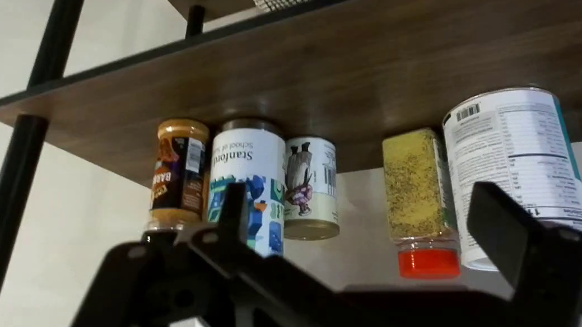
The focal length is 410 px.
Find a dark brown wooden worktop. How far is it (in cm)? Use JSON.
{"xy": [327, 80], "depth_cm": 35.3}
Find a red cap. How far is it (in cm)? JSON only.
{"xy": [429, 264], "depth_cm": 37.8}
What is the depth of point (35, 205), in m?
0.920
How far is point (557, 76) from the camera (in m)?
0.344
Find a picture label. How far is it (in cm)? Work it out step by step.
Pixel: (311, 182)
Opposite edges: (310, 136), (312, 240)
Apparent size = √((312 − 310)² + (240 − 136)²) = 104 px
Actual size ≈ 11.4 cm
Depth = focal length × actual size / apparent size = 410 × 11.4 / 104 = 44.9 cm
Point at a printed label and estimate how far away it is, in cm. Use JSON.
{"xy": [517, 170], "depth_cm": 32.8}
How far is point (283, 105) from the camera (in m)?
0.393
